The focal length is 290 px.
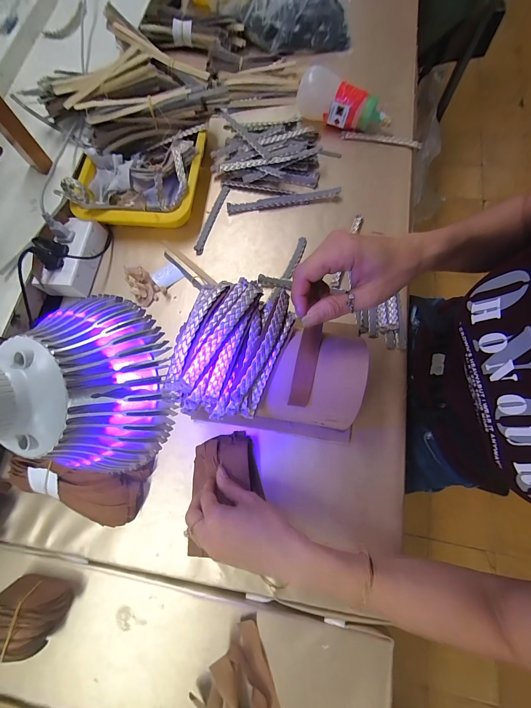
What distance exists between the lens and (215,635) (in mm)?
334

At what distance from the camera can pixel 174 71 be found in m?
0.543

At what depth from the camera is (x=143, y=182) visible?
0.467 m

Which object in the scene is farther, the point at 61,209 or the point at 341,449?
the point at 61,209

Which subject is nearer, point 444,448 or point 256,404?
point 256,404

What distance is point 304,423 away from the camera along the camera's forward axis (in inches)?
14.54

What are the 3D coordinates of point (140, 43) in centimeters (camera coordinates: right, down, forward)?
(-22.9, -56.5, 52.9)

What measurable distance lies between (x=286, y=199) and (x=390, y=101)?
303 millimetres

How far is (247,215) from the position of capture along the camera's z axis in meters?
0.481

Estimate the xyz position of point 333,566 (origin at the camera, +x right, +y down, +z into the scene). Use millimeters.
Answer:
(64, 198, 271)

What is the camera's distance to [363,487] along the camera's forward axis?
356 millimetres

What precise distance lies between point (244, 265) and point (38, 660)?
1.833ft

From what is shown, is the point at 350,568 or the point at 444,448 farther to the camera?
the point at 444,448

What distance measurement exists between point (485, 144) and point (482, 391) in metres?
1.635

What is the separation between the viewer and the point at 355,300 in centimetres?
25.1

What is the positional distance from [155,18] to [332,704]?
1.091 metres

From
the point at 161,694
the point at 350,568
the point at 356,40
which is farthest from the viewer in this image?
the point at 356,40

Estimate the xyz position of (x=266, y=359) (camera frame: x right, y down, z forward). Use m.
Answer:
(0.000, 0.005, 0.282)

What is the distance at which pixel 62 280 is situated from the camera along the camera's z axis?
1.411 ft

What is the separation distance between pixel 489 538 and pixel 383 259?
1158 millimetres

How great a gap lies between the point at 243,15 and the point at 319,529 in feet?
2.967

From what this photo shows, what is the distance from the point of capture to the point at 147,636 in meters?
0.337

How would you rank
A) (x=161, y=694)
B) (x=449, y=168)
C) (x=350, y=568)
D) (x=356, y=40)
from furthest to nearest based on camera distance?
(x=449, y=168), (x=356, y=40), (x=161, y=694), (x=350, y=568)
